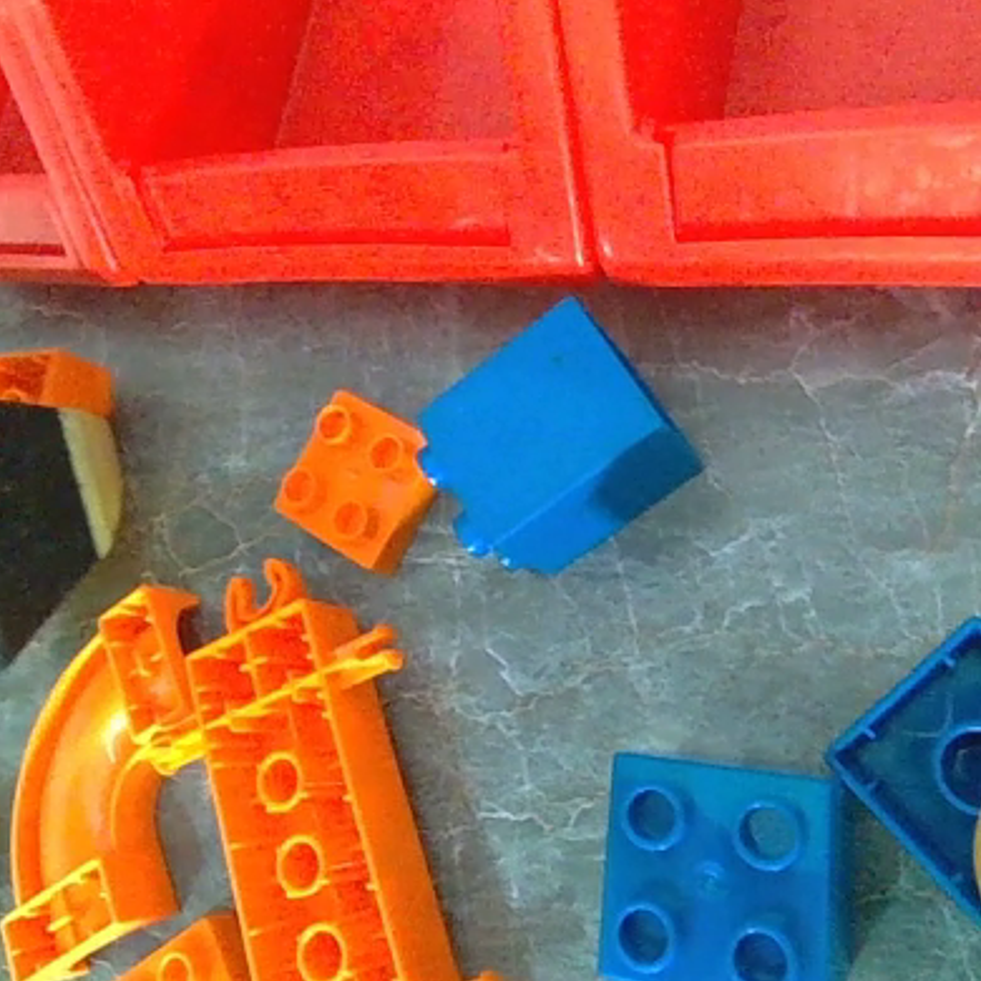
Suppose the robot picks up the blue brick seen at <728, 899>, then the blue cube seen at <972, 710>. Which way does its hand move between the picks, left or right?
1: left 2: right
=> 2
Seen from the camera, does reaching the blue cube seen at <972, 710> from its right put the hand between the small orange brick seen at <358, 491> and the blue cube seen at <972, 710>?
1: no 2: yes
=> 1
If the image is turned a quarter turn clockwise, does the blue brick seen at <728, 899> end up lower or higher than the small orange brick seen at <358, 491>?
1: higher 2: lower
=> 2
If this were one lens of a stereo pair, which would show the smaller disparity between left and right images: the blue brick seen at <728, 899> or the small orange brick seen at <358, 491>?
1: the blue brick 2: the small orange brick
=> 2
